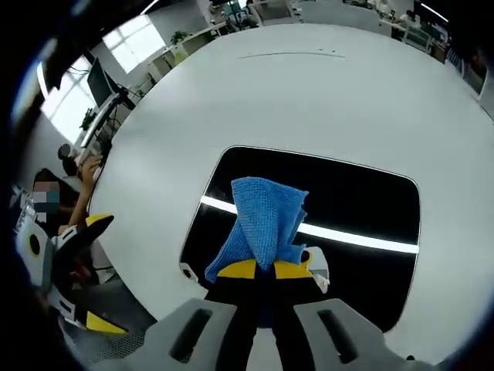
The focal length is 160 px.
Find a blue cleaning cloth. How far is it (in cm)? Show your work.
Location: (270, 212)
Edge pixels: (232, 228), (302, 249)
Size in the image = √((302 − 232)² + (249 − 228)²) = 73 px
Actual size ≈ 5.5 cm
Distance = focal length × actual size ÷ size in the image = 160 × 5.5 ÷ 73 = 12.1 cm
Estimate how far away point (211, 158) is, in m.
0.205
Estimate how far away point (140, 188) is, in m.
0.229
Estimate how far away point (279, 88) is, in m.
0.237
